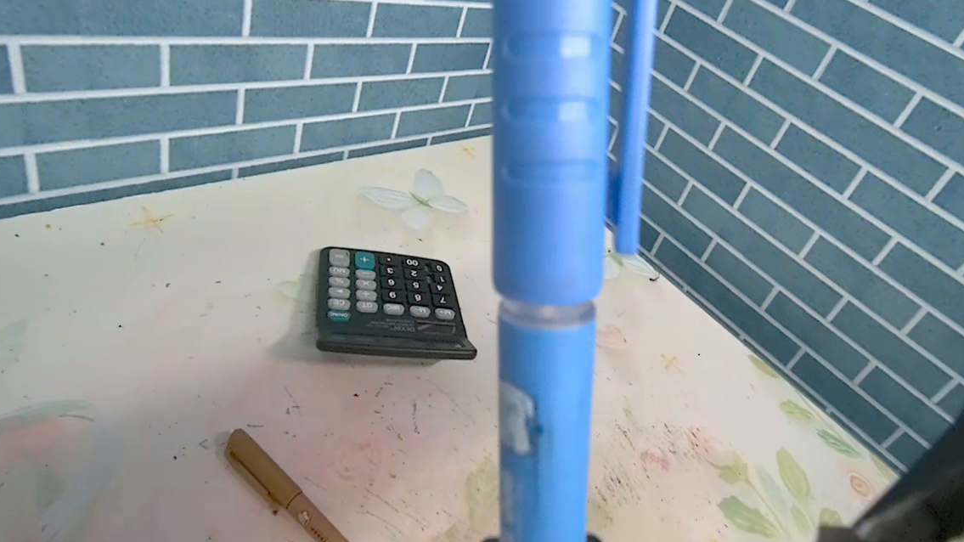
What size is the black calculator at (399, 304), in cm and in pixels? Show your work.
Actual span ≈ 11.6 cm
Edge pixels: (317, 298), (460, 309)
Apparent span = sqrt((460 - 317)^2 + (309 - 298)^2) = 143 px
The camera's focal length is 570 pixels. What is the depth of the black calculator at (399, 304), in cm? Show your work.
Depth = focal length * actual span / apparent span = 570 * 11.6 / 143 = 46.2 cm
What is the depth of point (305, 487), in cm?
36.7
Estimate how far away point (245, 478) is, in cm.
35.5
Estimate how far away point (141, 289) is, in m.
0.43
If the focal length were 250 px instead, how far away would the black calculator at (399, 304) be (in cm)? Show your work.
Depth = focal length * actual span / apparent span = 250 * 11.6 / 143 = 20.3 cm
